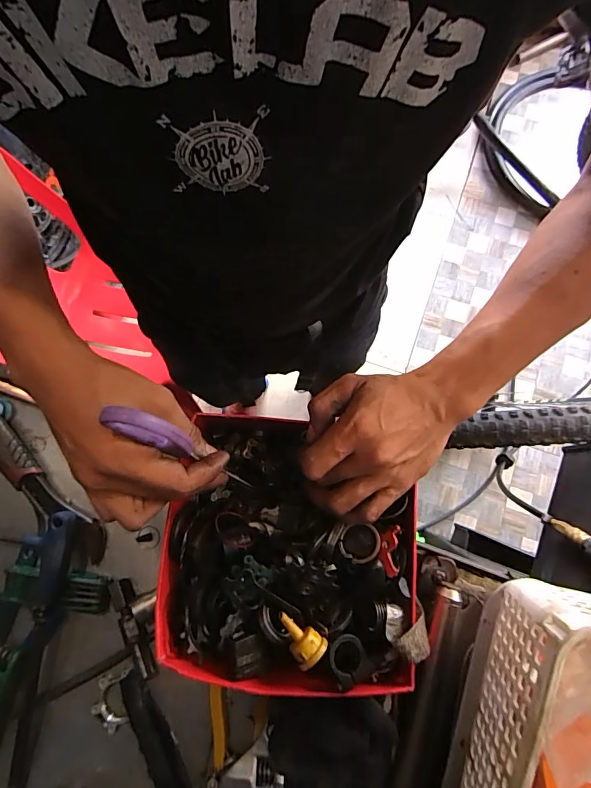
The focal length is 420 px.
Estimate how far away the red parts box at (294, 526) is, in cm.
37.1
